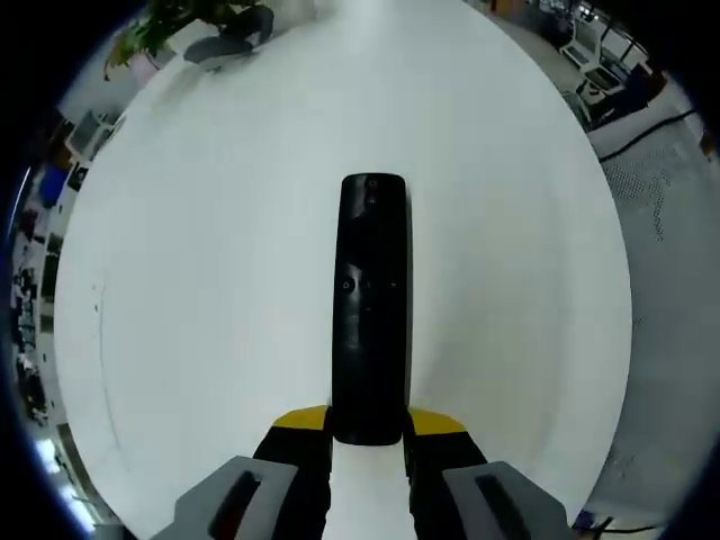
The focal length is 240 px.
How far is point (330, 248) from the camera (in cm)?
14.1
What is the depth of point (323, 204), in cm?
14.5
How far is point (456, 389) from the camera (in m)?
0.127
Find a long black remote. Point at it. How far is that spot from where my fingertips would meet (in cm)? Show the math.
Where the fingertips would meet: pixel (367, 380), depth: about 12.4 cm
Long black remote: pixel (371, 258), depth: about 12.1 cm
Forward = object depth - fingertip depth = 12.1 - 12.4 = -0.3 cm
Right of the fingertips: about 0.2 cm
Down from the fingertips: about -6.6 cm
Straight-line distance = sqrt(forward^2 + right^2 + down^2) = sqrt((-0.3)^2 + 0.2^2 + (-6.6)^2) = 6.6 cm
